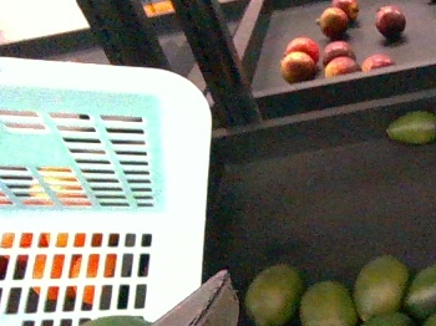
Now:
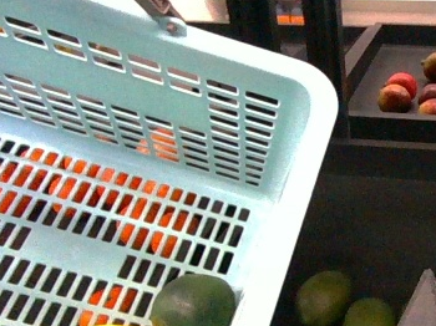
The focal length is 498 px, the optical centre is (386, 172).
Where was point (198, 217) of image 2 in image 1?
[109, 258]
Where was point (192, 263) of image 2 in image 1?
[116, 309]
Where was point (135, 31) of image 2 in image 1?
out of view
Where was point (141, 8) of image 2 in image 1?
out of view
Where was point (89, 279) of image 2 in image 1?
out of view
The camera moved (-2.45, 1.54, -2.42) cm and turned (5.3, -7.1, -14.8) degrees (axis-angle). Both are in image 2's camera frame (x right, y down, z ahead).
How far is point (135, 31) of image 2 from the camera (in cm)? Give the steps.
Match in image 1: out of view, so can't triangulate
Depth by eye ~ 33.8 cm
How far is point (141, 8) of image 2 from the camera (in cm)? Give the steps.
Match in image 1: out of view, so can't triangulate
Depth by eye ~ 32.0 cm
